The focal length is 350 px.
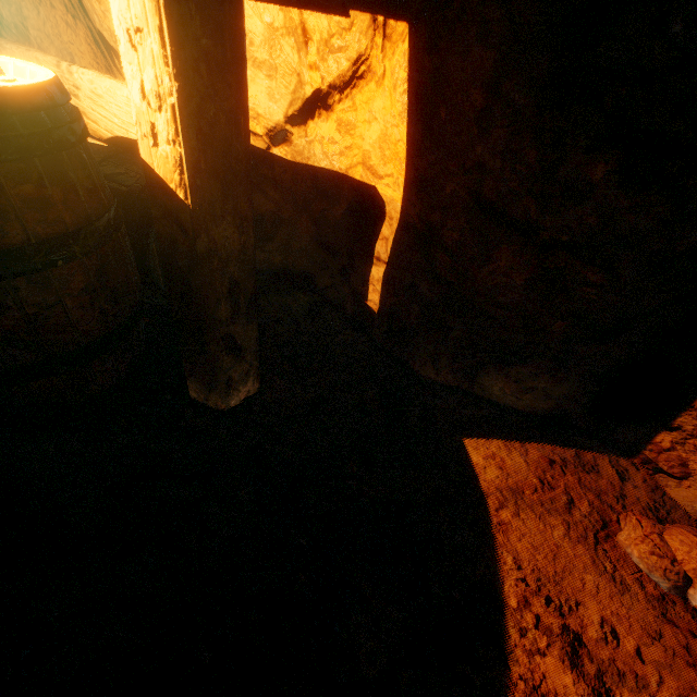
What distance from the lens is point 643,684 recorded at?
1032mm

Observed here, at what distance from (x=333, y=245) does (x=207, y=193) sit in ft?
3.45

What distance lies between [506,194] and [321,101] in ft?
3.06

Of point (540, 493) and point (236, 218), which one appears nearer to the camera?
point (236, 218)

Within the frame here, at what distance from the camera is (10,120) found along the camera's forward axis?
30.4 inches

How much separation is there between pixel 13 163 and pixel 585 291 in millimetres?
1694

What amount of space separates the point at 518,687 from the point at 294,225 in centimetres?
215

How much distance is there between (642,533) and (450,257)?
127cm

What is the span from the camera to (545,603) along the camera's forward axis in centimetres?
116

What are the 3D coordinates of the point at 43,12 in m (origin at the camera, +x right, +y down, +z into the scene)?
(-1.90, -2.09, 2.17)

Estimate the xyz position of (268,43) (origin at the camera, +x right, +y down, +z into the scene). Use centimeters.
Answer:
(-33, -127, 145)

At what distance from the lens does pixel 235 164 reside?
3.34 feet

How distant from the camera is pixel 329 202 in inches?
72.0

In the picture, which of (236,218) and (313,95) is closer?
(236,218)

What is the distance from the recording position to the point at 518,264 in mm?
1288

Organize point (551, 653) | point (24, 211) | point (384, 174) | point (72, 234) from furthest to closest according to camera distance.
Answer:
point (384, 174), point (551, 653), point (72, 234), point (24, 211)

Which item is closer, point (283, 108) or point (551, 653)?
point (551, 653)

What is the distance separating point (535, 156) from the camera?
1.07m

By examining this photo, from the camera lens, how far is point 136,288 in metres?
1.26

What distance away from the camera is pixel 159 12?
2.42 feet

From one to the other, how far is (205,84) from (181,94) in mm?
63

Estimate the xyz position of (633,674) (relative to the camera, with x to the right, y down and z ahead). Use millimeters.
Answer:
(868, 994, 1062)

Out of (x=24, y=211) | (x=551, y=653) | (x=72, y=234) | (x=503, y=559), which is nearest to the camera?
(x=24, y=211)
